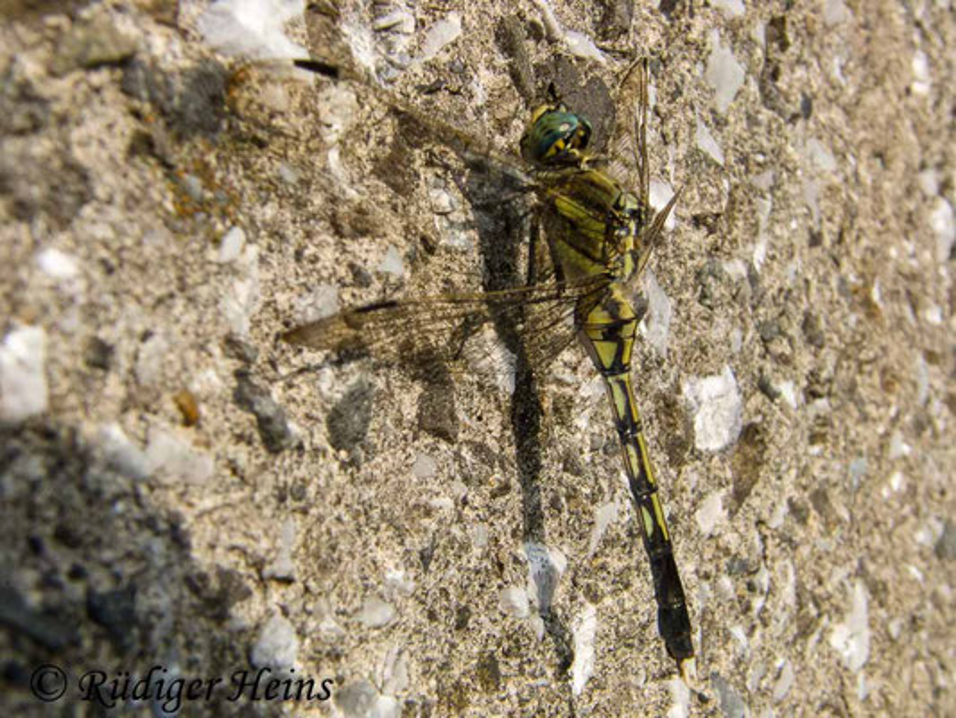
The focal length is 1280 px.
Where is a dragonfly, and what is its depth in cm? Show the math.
Position in the image: (553, 309)
Edges: (531, 115), (687, 675)
Size in the image = √((687 - 531)² + (675 - 115)²) = 581 px
Physical size ≈ 5.0 cm
Distance from the camera = focal length × physical size / size in the image = 1280 × 5.0 / 581 = 11.0 cm
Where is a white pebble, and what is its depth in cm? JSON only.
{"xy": [583, 648], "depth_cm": 10.4}
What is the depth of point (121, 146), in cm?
8.2
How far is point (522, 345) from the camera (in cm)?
10.5
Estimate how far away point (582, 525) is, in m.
0.11
